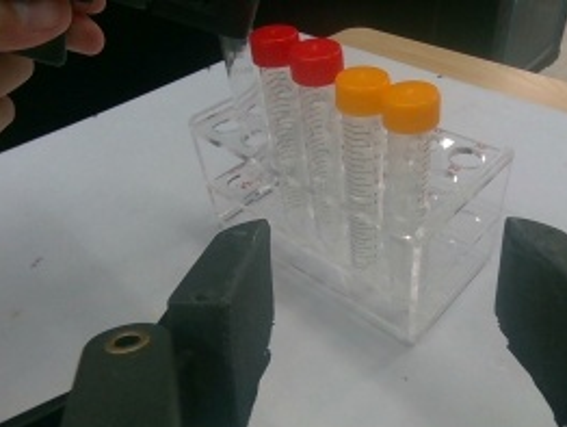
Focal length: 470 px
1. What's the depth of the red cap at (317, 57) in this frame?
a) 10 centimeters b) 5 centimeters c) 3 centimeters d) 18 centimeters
d
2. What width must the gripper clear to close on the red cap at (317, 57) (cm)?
2 centimeters
